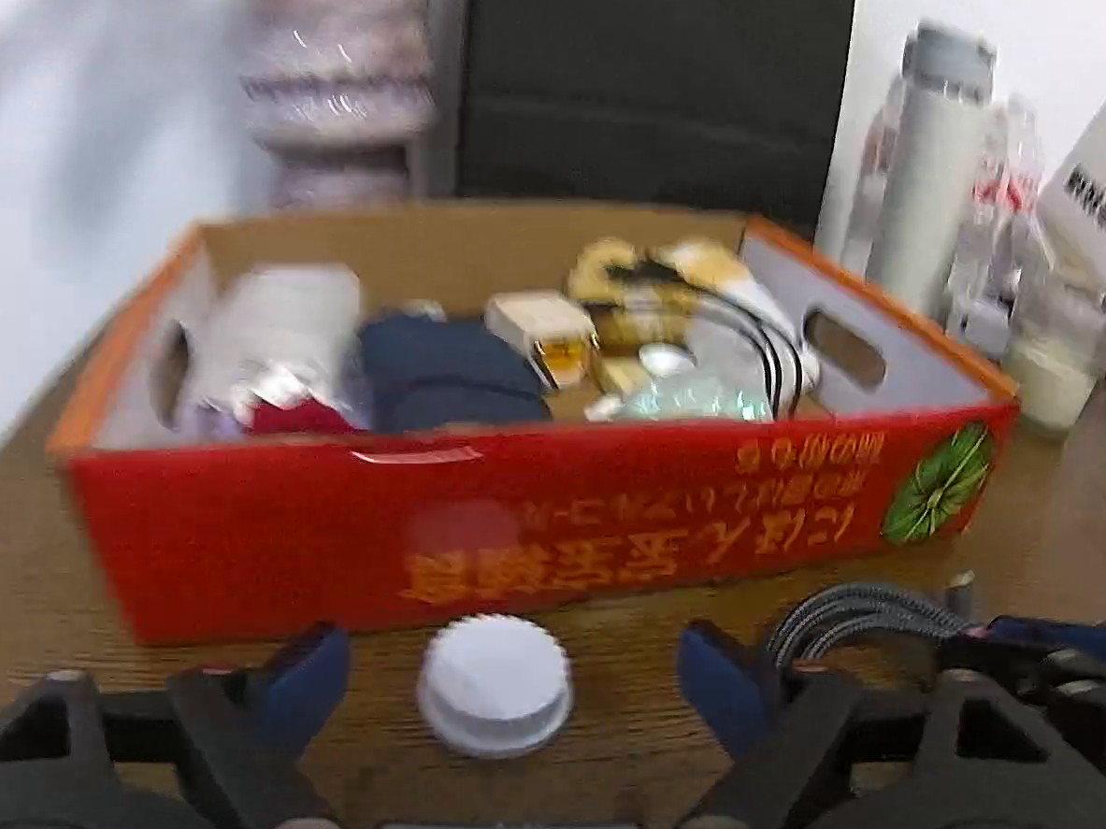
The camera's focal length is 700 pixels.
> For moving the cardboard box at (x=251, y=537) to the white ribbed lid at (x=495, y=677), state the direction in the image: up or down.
down
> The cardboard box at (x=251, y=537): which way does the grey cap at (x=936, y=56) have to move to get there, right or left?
left
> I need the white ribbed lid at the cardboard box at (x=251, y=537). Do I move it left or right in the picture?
left
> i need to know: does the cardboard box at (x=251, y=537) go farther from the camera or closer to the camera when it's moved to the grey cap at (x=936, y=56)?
farther
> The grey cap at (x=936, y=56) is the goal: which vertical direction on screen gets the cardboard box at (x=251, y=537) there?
up
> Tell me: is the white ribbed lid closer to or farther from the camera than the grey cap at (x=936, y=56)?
closer
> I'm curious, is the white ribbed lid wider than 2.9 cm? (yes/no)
yes
